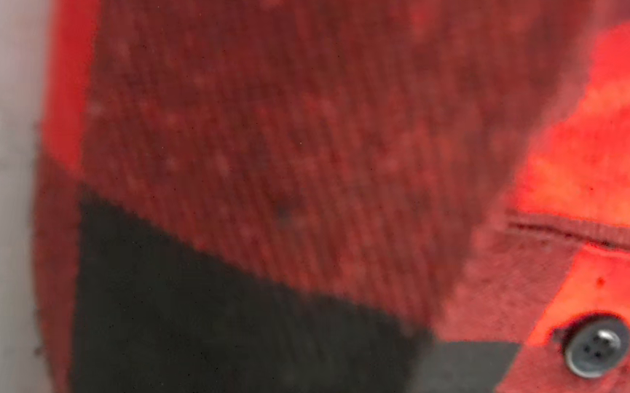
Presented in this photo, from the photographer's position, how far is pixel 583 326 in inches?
4.03

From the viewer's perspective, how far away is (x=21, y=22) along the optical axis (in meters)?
0.040

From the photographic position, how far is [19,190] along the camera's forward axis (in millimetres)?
48

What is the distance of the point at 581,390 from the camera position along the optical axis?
108 mm

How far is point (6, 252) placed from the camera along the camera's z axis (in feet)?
0.166

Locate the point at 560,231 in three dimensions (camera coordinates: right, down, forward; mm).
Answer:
(39, 5, 91)

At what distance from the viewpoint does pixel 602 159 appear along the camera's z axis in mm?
82

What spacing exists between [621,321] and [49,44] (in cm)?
10.6

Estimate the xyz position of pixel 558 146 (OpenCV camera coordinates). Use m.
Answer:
(0.034, -0.007, 0.080)

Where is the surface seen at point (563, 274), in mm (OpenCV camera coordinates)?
(41, 12, 95)

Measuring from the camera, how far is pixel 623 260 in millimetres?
98

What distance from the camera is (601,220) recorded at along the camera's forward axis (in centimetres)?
9.1

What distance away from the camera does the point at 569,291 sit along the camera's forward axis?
9.8 centimetres
